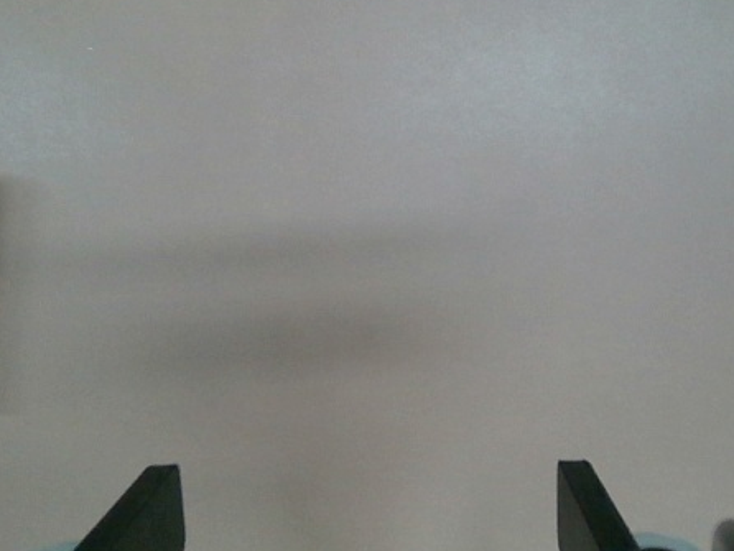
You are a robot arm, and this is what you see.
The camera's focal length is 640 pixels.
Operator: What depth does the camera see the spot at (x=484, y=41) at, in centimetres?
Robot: 56.8
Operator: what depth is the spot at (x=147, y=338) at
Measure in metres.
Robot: 0.672
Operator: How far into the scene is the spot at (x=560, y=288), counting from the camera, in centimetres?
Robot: 61.0
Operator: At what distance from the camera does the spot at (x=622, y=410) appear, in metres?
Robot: 0.628
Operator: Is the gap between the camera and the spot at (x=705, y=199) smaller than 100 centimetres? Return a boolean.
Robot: True
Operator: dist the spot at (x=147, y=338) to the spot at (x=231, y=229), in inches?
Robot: 5.8
